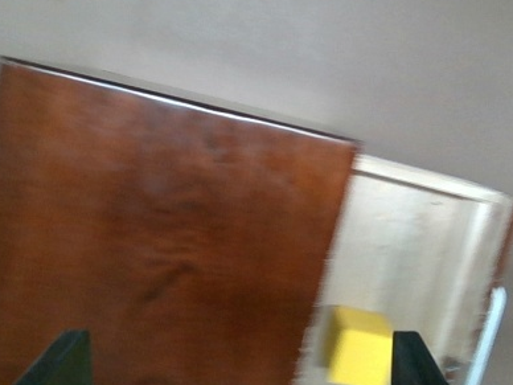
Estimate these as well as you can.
How far does the TCP still need to travel forward to reach the level of the drawer seen at [410, 242] (millimeters)? Format: JSON Answer: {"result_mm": 304}
Relative to where the hand is now, is the drawer seen at [410, 242] left or right? Format: JSON Answer: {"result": "right"}
